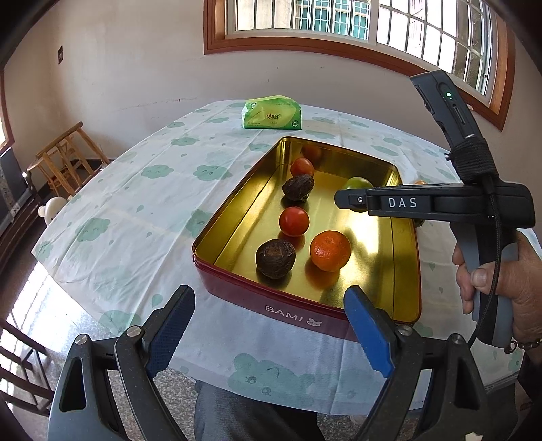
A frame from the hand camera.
For a loop over y counting up from 0 in top-left-origin pixel coordinates, which is reached first, the smaller orange located at [330, 247] or the green packet located at [270, 112]?
A. the green packet
B. the smaller orange
A
To describe the dark wrinkled fruit located at [275, 256] compared to the green packet located at [270, 112] in real life, which word is accurate, smaller or bigger?
A. bigger
B. smaller
B
Could a hand that only just wraps around the green packet located at [270, 112] manage to wrap around the smaller orange located at [330, 247]?
A. yes
B. no
A
Scrolling through this picture from its lower end, which of the green packet located at [270, 112] or the dark wrinkled fruit located at [275, 256] do you come across first?
A. the green packet
B. the dark wrinkled fruit
B
